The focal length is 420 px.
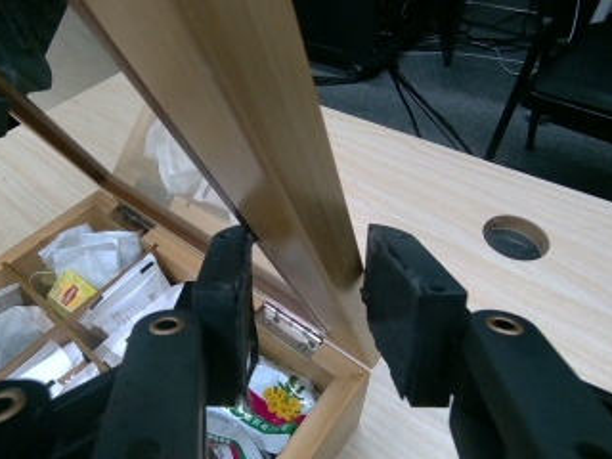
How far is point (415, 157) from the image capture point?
42.8 centimetres

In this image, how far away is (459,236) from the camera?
14.04 inches

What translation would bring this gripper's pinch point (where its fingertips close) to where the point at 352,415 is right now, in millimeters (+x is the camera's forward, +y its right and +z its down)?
(109, 25, 92)

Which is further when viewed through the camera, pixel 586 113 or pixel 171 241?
pixel 586 113

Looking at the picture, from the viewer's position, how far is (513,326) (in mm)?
71

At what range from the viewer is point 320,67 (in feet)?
5.976

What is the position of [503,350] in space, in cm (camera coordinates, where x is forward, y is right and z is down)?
(6.4, 2.9, 1.8)

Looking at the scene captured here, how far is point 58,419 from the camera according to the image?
57mm

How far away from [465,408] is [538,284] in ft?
0.955

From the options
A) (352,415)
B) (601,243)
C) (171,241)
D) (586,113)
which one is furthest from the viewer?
(586,113)

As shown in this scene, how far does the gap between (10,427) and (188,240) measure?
208 millimetres

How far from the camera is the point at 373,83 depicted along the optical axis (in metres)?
1.756

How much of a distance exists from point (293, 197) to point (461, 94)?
177.6 centimetres

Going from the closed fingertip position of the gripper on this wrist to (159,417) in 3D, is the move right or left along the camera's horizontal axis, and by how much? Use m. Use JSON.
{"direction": "left", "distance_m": 0.018}

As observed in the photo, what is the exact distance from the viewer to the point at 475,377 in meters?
0.066

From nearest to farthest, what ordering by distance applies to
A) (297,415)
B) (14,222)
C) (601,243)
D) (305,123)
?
(305,123) → (297,415) → (601,243) → (14,222)

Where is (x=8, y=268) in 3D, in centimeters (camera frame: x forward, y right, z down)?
(24.7, -18.8, 2.5)

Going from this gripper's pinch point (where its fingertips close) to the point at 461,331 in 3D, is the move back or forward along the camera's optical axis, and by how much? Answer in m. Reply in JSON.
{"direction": "back", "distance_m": 0.039}

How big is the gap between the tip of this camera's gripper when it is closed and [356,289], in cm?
2.0

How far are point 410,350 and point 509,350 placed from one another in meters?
0.018

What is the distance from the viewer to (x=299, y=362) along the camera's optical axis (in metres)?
0.214

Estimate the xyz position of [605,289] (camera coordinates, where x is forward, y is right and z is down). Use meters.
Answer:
(0.319, 0.217, 0.044)

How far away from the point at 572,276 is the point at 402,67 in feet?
5.516

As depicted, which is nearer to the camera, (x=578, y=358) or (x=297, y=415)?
(x=297, y=415)

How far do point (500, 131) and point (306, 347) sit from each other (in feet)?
3.350

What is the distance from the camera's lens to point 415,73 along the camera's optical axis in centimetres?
178.9
